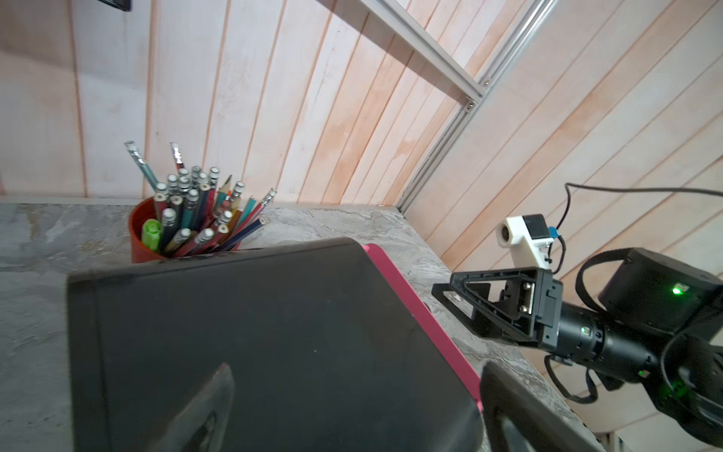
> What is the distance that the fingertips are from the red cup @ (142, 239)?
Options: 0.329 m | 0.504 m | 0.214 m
0.214 m
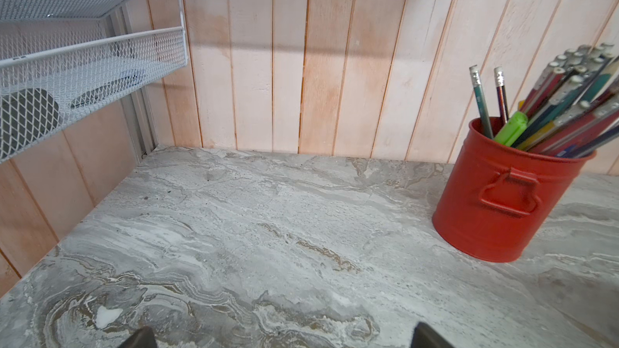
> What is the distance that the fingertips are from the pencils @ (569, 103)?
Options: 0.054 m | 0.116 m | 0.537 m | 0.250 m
0.250 m
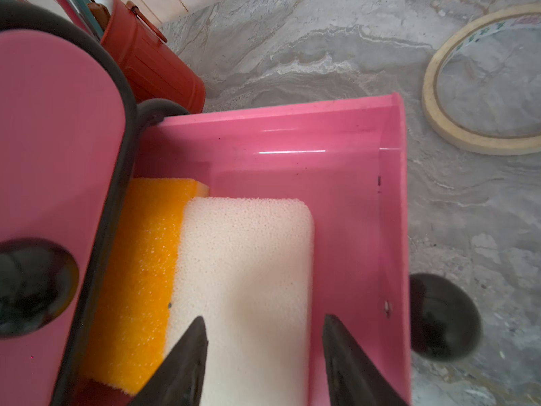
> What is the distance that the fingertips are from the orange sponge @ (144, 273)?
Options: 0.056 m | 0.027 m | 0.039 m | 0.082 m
0.082 m
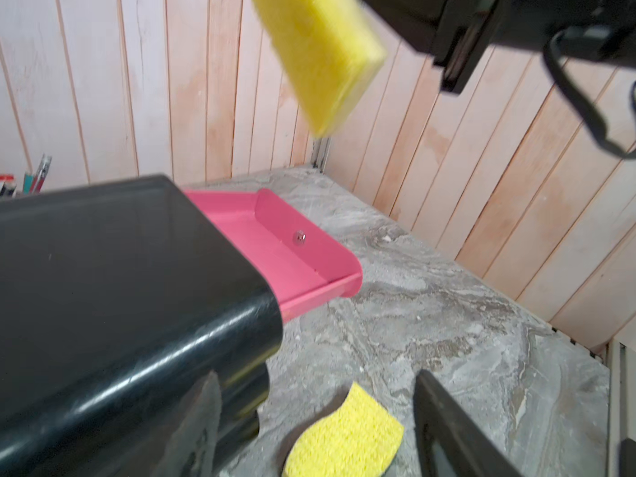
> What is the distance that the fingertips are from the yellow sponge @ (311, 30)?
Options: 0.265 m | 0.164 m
0.164 m
